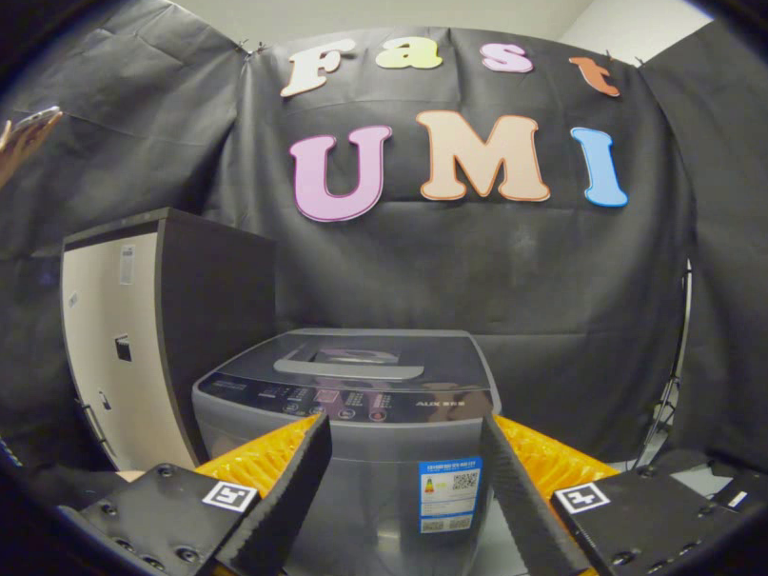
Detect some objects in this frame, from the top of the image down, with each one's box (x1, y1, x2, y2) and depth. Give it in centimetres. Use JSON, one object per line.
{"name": "colorful letter", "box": [416, 110, 550, 201], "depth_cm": 68.9}
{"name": "colorful letter", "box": [289, 126, 392, 222], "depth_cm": 75.1}
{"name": "colorful letter", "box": [571, 128, 628, 207], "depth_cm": 70.6}

